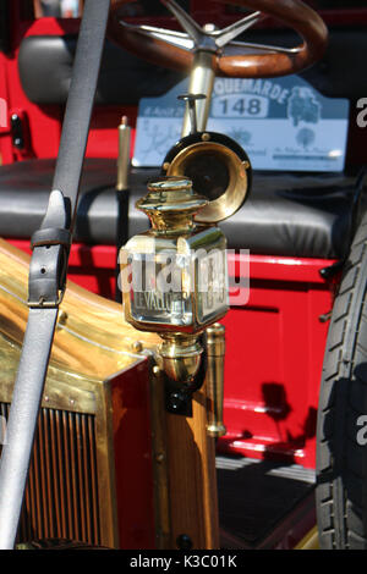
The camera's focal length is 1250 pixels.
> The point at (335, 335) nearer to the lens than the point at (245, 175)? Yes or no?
No
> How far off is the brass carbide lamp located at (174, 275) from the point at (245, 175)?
0.27 meters
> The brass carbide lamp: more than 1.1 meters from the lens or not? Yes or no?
Yes
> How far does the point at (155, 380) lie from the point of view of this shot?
1.87 meters
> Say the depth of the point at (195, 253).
1.65 meters
